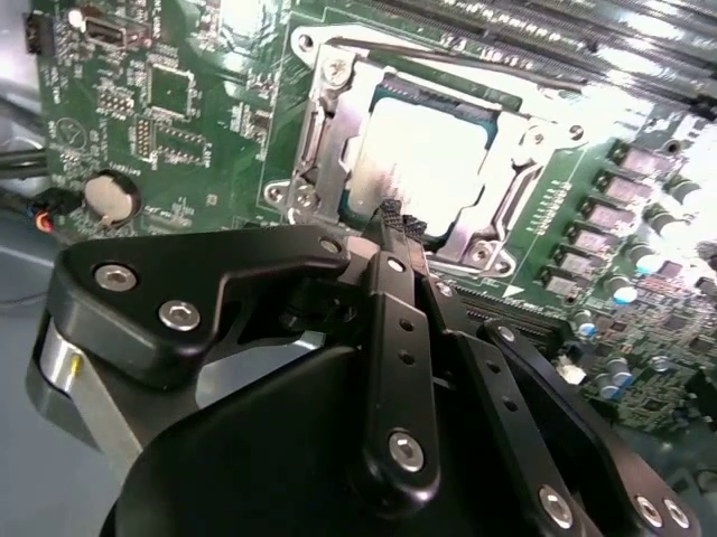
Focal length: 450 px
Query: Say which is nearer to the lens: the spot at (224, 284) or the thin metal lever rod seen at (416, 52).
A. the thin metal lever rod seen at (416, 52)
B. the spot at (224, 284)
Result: B
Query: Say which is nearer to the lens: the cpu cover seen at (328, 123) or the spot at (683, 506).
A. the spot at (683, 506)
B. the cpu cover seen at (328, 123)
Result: A
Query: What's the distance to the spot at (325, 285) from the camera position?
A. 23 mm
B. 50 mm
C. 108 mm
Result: C
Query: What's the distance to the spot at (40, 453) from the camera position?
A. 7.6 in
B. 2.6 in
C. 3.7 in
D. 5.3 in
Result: D
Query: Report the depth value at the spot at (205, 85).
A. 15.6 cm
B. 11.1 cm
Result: A
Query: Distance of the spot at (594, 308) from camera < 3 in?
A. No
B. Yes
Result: A
